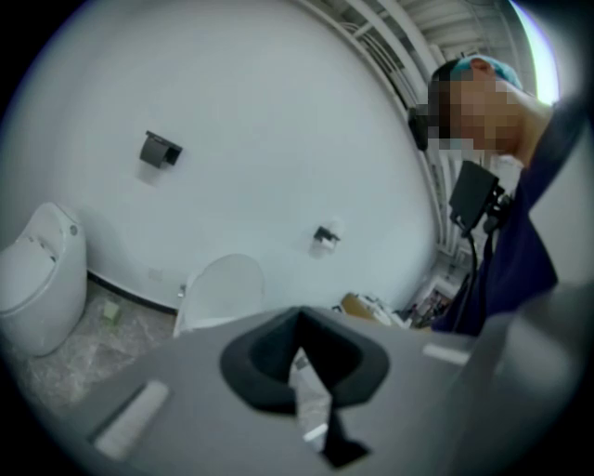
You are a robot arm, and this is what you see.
Question: Figure out whether the surface at (343, 299) or the surface at (292, 257) is nearer the camera. Reply in plain English.
Answer: The surface at (292, 257) and the surface at (343, 299) differ in depth, and the closer of them is the surface at (292, 257).

Question: What depth would a depth sensor at the camera report for the surface at (236, 170)? Reply in plain English.
Answer: The depth of the surface at (236, 170) is 65.8 centimeters.

Question: Depth estimate for the surface at (407, 139), please. Reply in plain English.
Answer: In this image, the depth of the surface at (407, 139) is roughly 108.2 centimeters.

Question: Estimate the distance between the camera and the surface at (239, 131). Reply in plain English.
Answer: From where the picture was taken, the surface at (239, 131) is about 58.7 centimeters away.

Question: Where along the depth axis is the surface at (348, 140), counting from the camera? Reply in plain English.
Answer: Relative to the camera, the surface at (348, 140) sits at a depth of 84.2 centimeters.

Question: Looking at this photo, what's the depth of the surface at (358, 190)? Reply in plain English.
Answer: The photo places the surface at (358, 190) at a depth of 103.3 centimeters.

Question: Using depth, how far is the surface at (343, 299) from the surface at (236, 170)? Reply in plain English.
Answer: As the crow flies, the surface at (343, 299) to the surface at (236, 170) is 161.1 centimeters.

